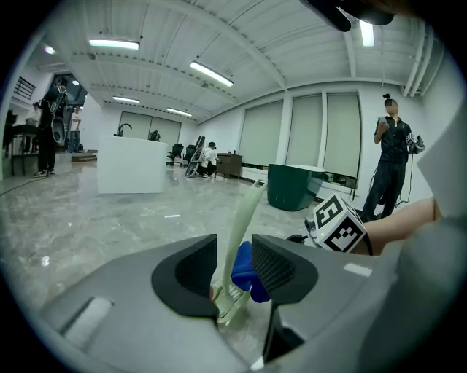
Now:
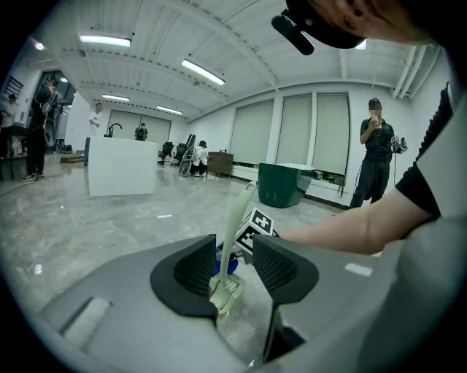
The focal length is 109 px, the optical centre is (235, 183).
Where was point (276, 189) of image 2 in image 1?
[286, 191]
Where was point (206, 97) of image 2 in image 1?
[215, 99]
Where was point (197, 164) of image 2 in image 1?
[205, 165]
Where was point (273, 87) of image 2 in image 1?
[282, 87]
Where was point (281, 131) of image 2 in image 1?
[291, 132]
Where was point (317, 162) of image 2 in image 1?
[328, 164]
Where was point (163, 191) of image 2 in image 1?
[170, 191]
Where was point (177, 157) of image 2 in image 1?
[187, 158]
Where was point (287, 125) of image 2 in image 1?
[297, 126]
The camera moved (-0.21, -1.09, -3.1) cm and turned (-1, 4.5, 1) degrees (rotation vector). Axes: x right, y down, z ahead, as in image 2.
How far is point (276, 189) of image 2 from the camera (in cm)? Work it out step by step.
In image 1: (286, 191)
Lens distortion: small
Without the rotation = (286, 191) rotated by (1, -4.5, -1) degrees = (276, 188)
Disparity in y = 188 - 189 = -1 px, too small to triangulate
Depth by eye ≈ 122.0 cm
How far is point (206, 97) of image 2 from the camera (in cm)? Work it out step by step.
In image 1: (215, 99)
Lens distortion: too large to triangulate
Depth by eye ≈ 349.1 cm
